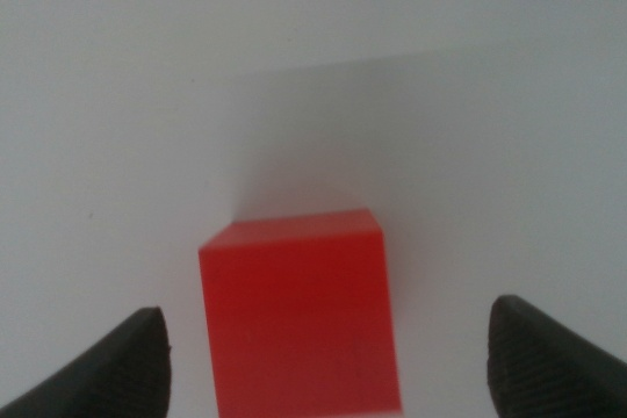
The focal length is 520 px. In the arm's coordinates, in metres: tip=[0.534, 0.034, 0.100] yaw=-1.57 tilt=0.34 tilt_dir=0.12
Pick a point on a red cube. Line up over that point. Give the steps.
Red cube: at (294, 268)
Going straight down, the gripper lands at: (338, 310)
Offset right in the image ≈ -0.012 m
Offset up in the image ≈ 0.012 m
Image right, in the arm's axes = (cos(yaw), sin(yaw)) = (cos(-1.57), sin(-1.57)) = (0.001, -1.000)
Image up, in the arm's axes = (-sin(yaw), cos(yaw)) = (1.000, 0.001)
Move = offset right × image right + offset up × image up = -0.012 × (0.001, -1.000) + 0.012 × (1.000, 0.001) = (0.012, 0.012) m
Target = tip + move = (0.534, 0.034) + (0.012, 0.012) = (0.546, 0.046) m
Length of the move = √(0.012² + 0.012²) = 0.017 m
Lined up before the move (within 0.02 m)? 0.017 < 0.02, so yes
